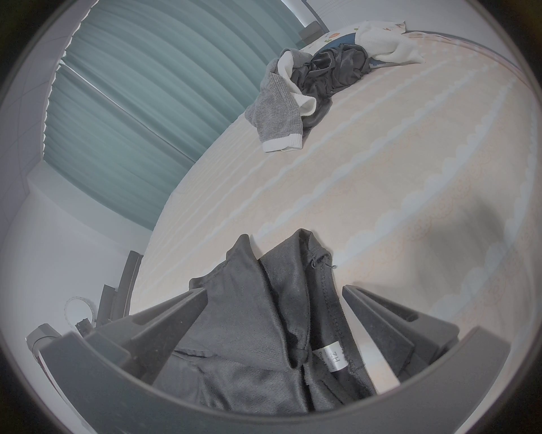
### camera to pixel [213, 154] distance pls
Around 73.4 centimeters.

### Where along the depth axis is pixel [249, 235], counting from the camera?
Around 20.0 centimeters.

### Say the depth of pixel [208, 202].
Around 37.8 centimeters.

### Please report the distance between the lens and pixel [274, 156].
Around 26.4 centimeters.

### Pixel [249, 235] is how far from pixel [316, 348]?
Around 15.0 centimeters.

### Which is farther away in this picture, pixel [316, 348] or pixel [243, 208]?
Pixel [243, 208].

